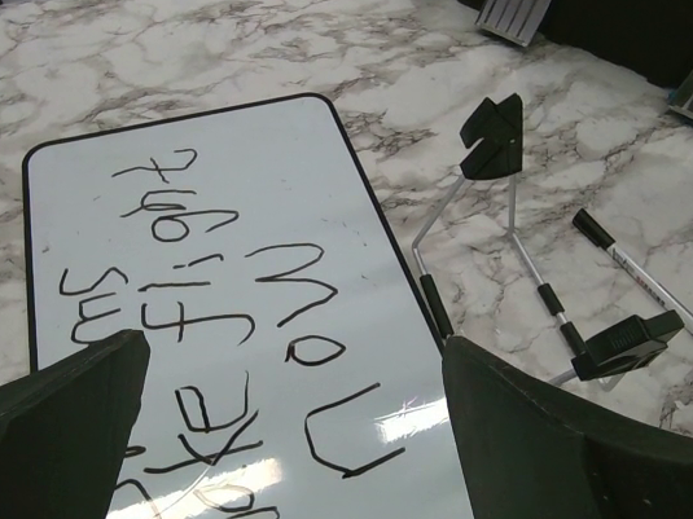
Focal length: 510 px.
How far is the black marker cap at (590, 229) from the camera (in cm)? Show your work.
True span ≈ 3.9 cm
Edge pixels: (576, 215), (608, 247)
Apparent span = √((608 − 576)² + (247 − 215)²) = 45 px
Distance = focal length × true span / apparent span = 510 × 3.9 / 45 = 44.2 cm
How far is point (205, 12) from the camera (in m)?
0.587
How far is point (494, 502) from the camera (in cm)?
10.6
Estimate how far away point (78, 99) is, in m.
0.512
